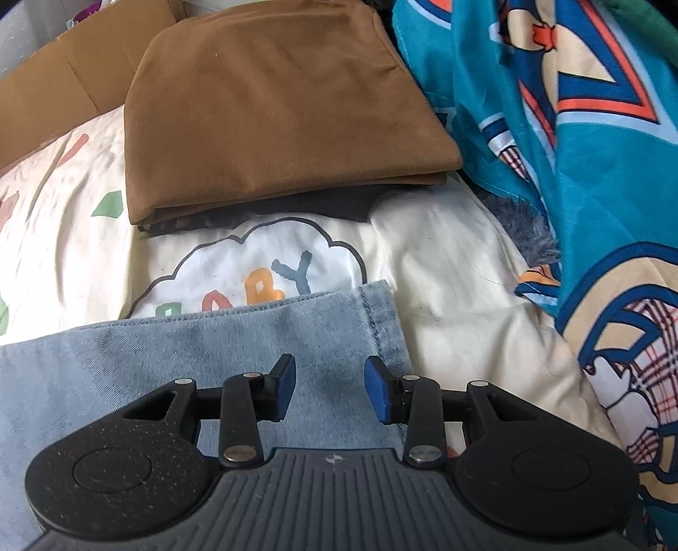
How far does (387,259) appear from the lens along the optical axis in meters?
0.231

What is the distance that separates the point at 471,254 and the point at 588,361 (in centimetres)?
12.9

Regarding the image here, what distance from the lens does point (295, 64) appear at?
23.4 centimetres

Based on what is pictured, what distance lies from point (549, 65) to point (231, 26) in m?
0.313

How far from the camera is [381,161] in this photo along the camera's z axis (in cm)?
22.5

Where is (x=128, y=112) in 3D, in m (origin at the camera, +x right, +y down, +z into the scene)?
(-0.190, -0.160, 0.208)

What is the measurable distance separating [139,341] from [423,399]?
197mm

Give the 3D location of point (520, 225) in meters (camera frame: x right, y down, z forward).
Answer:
(0.178, -0.061, 0.265)

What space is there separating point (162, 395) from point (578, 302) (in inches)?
9.16

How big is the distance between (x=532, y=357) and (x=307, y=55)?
0.320 meters

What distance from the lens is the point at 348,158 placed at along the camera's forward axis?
0.223 m

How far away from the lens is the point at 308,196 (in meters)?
0.247

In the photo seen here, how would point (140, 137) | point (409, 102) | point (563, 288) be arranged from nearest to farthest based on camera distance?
point (563, 288) → point (140, 137) → point (409, 102)

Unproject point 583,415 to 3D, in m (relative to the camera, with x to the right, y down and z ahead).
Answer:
(0.179, 0.093, 0.162)

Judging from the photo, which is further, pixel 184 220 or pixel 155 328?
pixel 184 220

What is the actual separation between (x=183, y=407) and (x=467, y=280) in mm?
216

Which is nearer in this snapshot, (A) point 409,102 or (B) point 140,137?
(B) point 140,137

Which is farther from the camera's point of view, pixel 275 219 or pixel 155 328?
pixel 275 219

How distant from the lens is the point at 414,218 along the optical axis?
250 millimetres

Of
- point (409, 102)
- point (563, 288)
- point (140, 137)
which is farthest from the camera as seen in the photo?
point (409, 102)

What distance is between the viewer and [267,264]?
0.231 metres

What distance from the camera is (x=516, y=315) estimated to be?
196 millimetres

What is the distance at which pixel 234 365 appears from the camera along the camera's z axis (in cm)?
19.2
